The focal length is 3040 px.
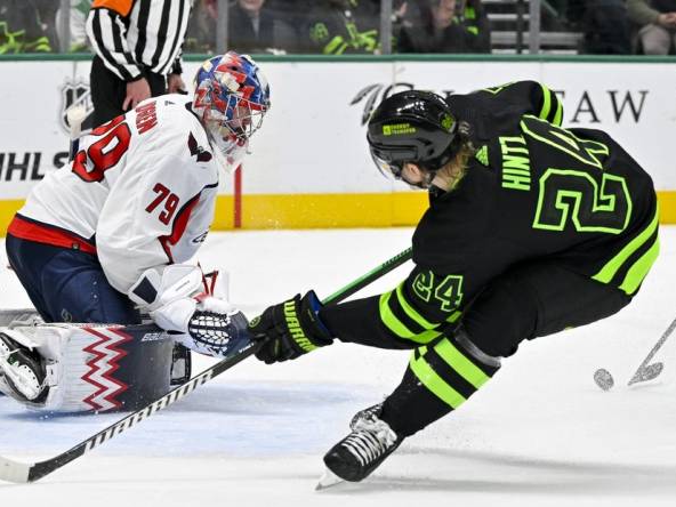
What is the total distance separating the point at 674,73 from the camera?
15.3m

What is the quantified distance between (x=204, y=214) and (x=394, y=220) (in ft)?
25.8

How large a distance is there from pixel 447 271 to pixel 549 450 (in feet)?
3.48

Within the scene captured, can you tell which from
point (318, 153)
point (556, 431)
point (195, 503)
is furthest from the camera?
point (318, 153)

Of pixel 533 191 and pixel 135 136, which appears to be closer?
pixel 533 191

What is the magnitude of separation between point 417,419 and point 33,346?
55.5 inches

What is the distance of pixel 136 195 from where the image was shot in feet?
21.9

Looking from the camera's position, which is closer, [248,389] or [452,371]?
[452,371]

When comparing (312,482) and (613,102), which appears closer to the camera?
(312,482)

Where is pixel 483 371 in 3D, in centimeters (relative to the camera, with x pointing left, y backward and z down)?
(-26, -534, 21)

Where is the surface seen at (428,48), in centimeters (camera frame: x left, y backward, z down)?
(-45, -1497, -101)

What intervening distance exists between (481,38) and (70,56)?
2.46 metres

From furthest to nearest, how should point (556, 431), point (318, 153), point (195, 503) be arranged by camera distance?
point (318, 153)
point (556, 431)
point (195, 503)

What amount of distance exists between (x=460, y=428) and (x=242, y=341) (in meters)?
0.56

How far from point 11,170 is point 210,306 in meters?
6.80

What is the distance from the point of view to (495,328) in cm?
533

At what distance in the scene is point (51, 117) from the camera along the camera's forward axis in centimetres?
1356

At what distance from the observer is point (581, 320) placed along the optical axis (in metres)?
5.64

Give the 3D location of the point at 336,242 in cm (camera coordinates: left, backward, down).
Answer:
(1, -1366, -5)

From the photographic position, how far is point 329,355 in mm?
8407

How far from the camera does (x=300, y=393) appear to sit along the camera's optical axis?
7382mm

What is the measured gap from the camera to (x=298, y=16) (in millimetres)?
14803

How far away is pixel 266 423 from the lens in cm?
665
